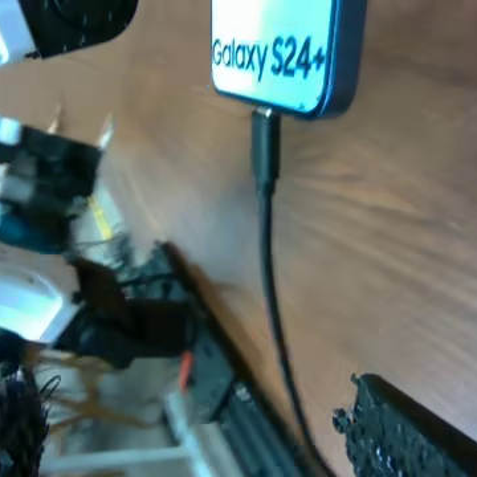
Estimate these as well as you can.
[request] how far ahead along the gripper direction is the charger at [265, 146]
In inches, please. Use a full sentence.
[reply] The remaining forward travel before the fingers are even with the charger at [265, 146] is 2.3 inches.
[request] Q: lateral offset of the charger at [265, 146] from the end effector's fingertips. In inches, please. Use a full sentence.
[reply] The sideways correction needed to align the end effector with the charger at [265, 146] is 0.7 inches to the right.
